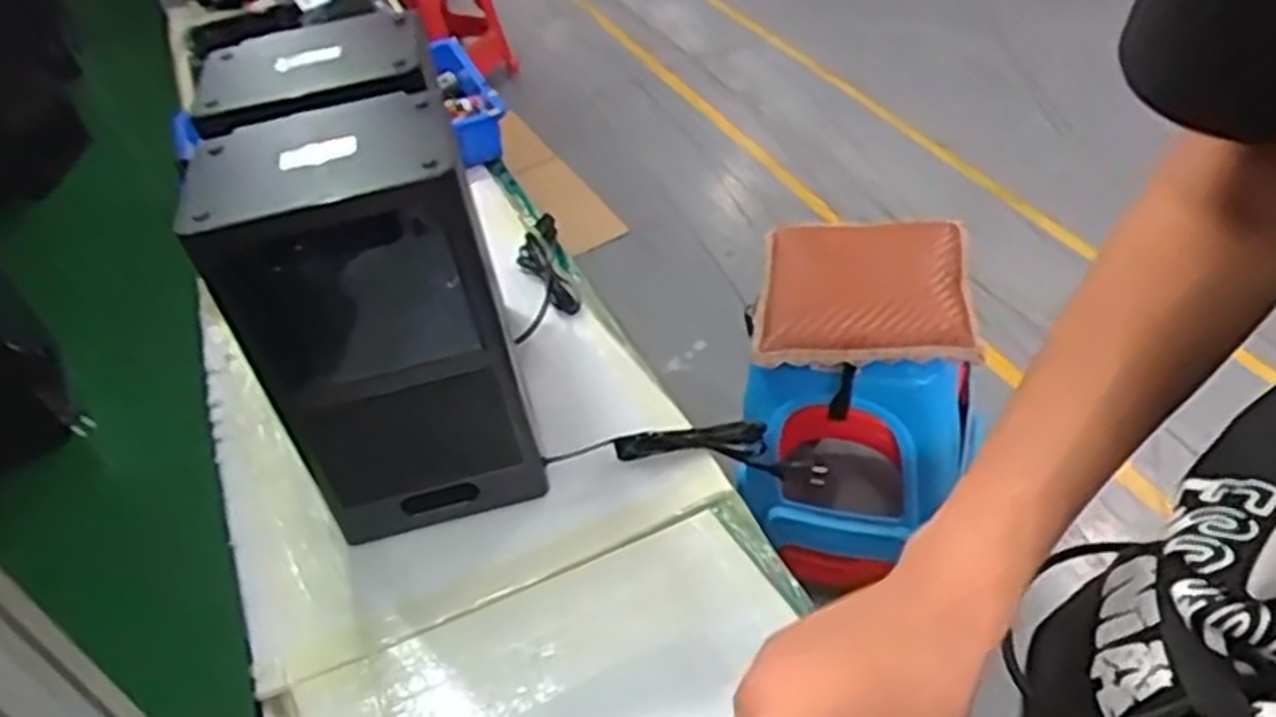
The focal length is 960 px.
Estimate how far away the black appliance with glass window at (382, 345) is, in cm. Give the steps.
Edges: (296, 113), (408, 531)
Real size ≈ 36.3 cm
Size in the image = √((408 - 296)² + (531 - 113)²) = 433 px
Distance = focal length × real size / size in the image = 960 × 36.3 / 433 = 80.5 cm
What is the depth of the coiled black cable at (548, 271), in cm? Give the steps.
Edges: (536, 219), (531, 336)
Real size ≈ 13.7 cm
Size in the image = √((536 - 531)² + (336 - 219)²) = 117 px
Distance = focal length × real size / size in the image = 960 × 13.7 / 117 = 112.4 cm
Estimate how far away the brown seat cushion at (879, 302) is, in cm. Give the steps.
Edges: (755, 308), (973, 303)
Real size ≈ 30.2 cm
Size in the image = √((973 - 755)² + (308 - 303)²) = 218 px
Distance = focal length × real size / size in the image = 960 × 30.2 / 218 = 133.0 cm
